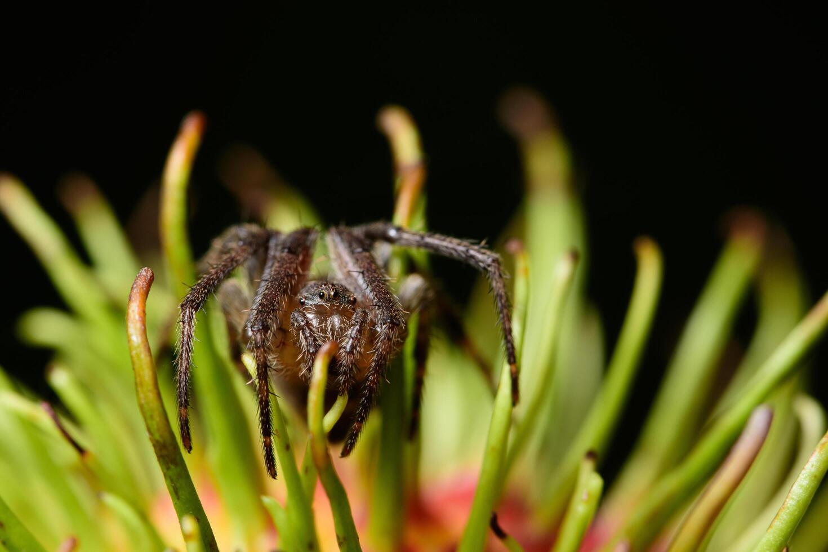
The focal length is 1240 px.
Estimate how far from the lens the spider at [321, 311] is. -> Close to 5.9 cm.
